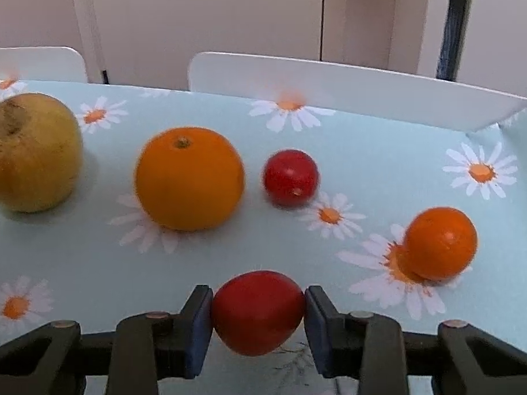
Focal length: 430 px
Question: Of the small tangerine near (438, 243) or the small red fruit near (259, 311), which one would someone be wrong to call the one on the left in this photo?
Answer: the small tangerine

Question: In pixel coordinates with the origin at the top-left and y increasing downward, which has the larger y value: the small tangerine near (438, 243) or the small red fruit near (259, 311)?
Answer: the small red fruit

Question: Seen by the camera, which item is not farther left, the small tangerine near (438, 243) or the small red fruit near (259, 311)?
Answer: the small tangerine

